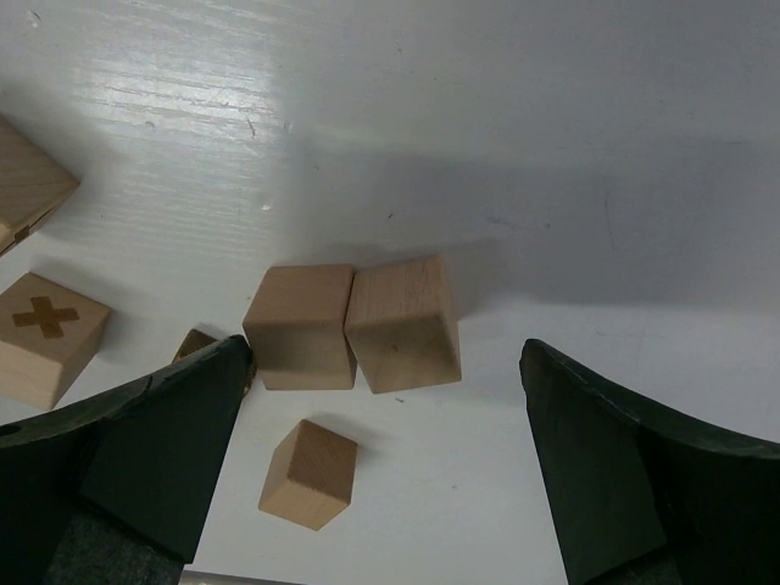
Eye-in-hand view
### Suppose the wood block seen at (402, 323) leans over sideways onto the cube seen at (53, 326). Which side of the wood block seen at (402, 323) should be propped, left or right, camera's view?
left

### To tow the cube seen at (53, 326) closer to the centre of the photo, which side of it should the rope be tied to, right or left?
right

